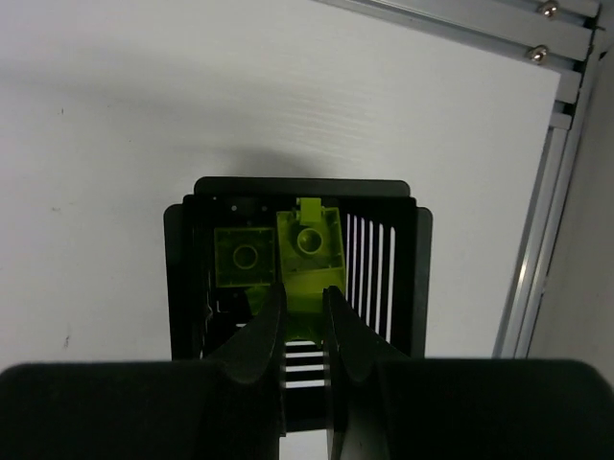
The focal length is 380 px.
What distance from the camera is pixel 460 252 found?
247mm

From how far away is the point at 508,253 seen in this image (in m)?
0.252

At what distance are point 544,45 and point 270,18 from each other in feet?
0.589

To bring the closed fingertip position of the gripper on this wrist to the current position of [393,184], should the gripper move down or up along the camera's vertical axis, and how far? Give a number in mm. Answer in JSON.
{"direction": "up", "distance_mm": 38}

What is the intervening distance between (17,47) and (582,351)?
38.5 cm

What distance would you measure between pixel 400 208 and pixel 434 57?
13.8 centimetres

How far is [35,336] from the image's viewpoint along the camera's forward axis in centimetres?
20.9

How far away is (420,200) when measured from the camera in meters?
0.237

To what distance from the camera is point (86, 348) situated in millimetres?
215

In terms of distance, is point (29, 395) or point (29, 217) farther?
point (29, 217)

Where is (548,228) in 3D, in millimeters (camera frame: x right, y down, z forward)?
(164, -4, 261)

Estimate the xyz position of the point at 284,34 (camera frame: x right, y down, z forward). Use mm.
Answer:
(-16, -111, 208)

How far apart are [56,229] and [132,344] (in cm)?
7.7

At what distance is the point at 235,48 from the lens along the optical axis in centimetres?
20.5

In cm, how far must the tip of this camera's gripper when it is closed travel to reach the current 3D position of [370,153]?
11.1

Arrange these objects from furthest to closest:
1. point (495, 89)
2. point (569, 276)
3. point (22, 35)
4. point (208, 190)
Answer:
point (569, 276), point (495, 89), point (22, 35), point (208, 190)

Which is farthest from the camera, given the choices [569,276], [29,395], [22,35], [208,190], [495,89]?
[569,276]

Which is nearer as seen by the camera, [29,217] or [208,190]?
[208,190]

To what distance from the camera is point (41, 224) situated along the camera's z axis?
0.660 ft

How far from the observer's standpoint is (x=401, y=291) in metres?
0.136

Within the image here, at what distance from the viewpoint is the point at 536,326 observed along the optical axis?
0.917ft

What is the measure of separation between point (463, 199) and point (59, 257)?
0.791 ft

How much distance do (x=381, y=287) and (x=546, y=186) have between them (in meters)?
0.178

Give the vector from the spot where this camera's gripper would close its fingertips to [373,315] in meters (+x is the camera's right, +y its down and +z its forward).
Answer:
(0.028, 0.013, 0.012)

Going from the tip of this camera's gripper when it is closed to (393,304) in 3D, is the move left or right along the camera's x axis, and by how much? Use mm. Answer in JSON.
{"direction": "right", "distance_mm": 33}

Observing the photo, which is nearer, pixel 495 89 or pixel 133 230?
pixel 133 230

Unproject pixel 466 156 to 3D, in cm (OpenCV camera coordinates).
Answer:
(9.6, -4.9, 23.7)
